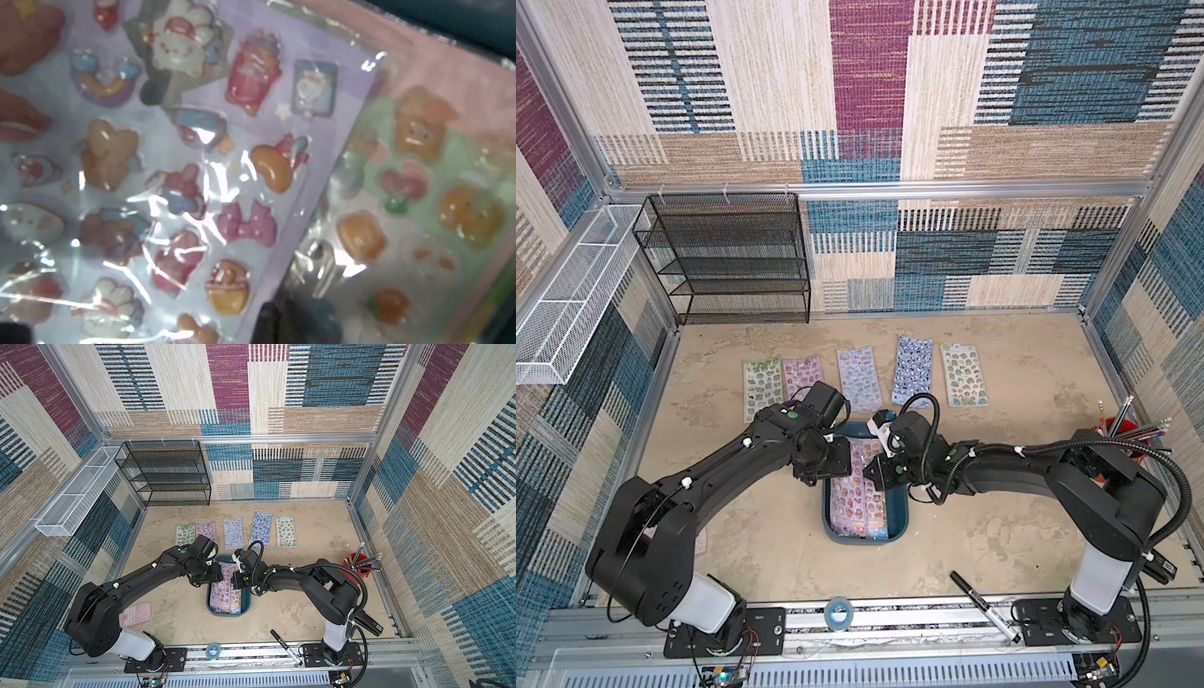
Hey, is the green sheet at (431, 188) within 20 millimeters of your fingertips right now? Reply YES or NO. NO
